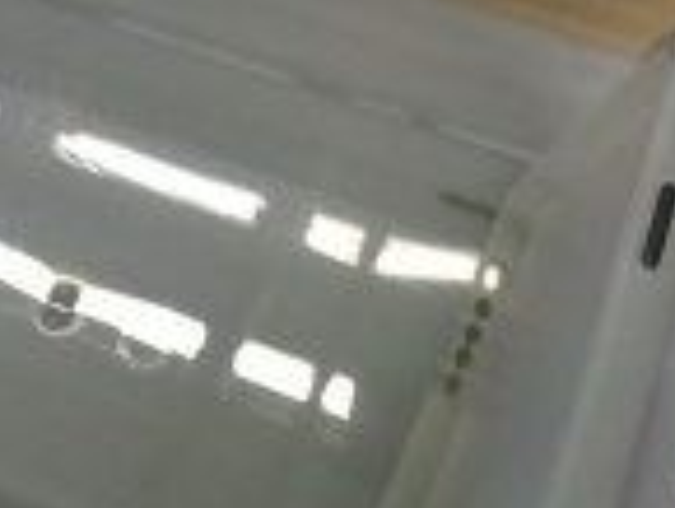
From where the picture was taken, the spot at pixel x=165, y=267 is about 24 centimeters away.
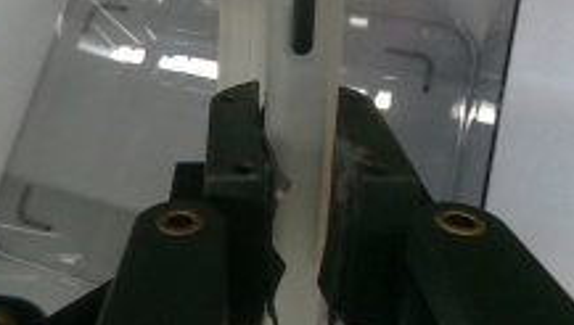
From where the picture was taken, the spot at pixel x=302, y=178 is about 9 centimeters away.
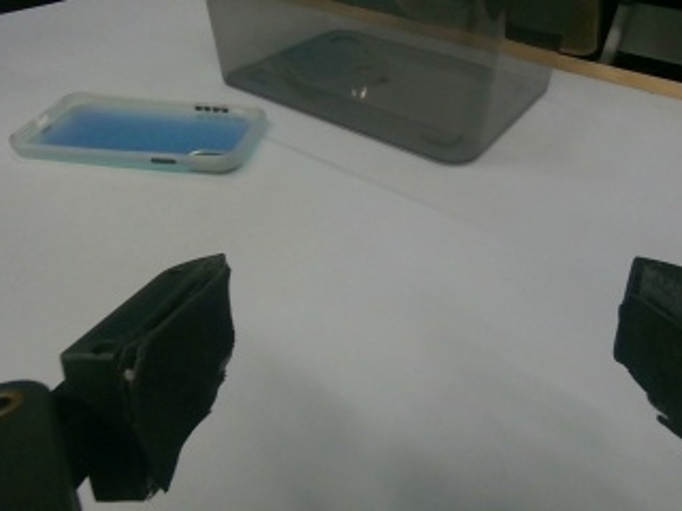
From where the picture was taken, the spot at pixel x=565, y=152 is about 29 centimeters away.
